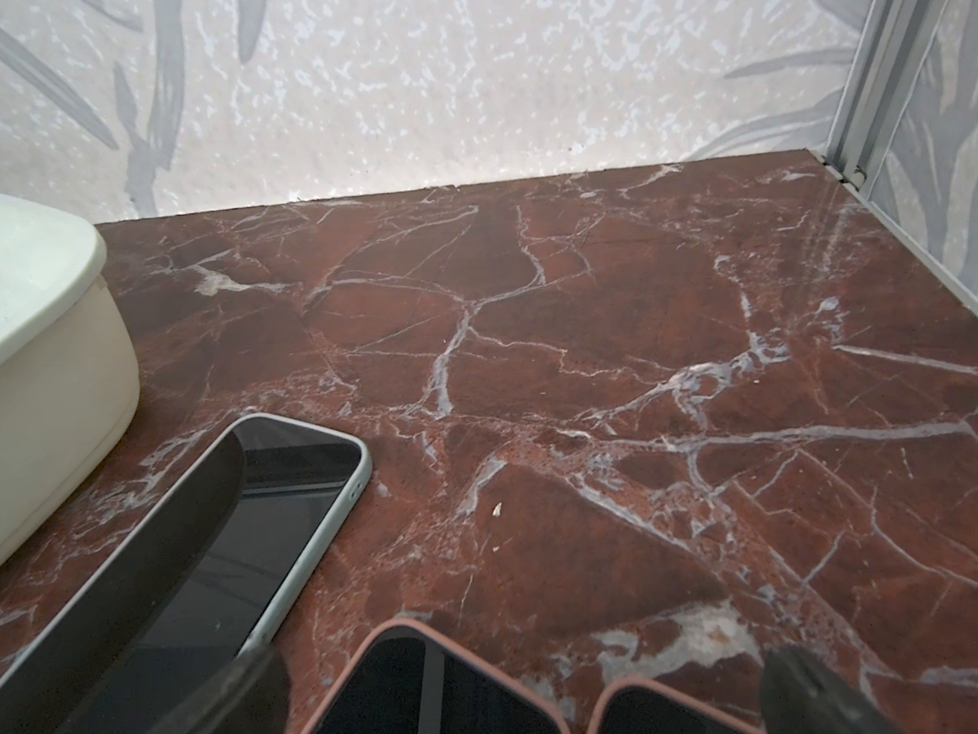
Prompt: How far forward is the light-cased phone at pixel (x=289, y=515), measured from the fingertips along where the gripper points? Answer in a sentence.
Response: Looking down the gripper's axis, the fingertips are behind the light-cased phone at pixel (x=289, y=515) by 9.6 cm.

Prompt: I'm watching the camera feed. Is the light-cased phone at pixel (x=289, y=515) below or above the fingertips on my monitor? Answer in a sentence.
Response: In the image, the light-cased phone at pixel (x=289, y=515) is above the fingertips.

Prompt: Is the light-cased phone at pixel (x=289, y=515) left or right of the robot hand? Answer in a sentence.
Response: To center on the light-cased phone at pixel (x=289, y=515), the arm must translate left.

